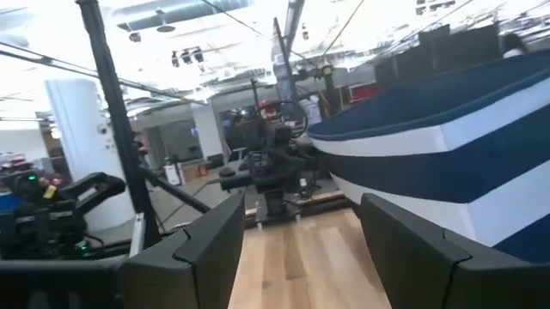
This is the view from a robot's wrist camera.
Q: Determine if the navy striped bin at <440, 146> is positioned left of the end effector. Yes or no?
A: no
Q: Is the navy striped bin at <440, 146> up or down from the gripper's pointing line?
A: down
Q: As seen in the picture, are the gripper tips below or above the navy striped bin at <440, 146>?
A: below
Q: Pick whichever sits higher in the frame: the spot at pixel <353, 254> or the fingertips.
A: the fingertips
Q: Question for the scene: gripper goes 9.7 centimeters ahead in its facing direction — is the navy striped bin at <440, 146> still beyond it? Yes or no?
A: yes
